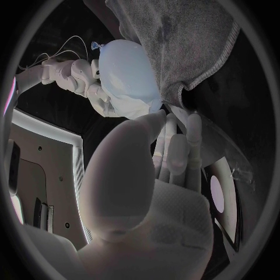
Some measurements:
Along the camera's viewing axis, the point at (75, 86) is 0.208 meters out.
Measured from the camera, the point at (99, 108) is 0.249 meters away.
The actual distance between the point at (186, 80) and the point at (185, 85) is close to 0.006 meters.
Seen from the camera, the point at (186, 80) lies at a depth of 0.075 meters.
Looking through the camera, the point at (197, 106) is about 0.111 meters away.
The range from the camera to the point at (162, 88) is 0.106 meters.
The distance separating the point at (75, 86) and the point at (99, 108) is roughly 0.128 meters.
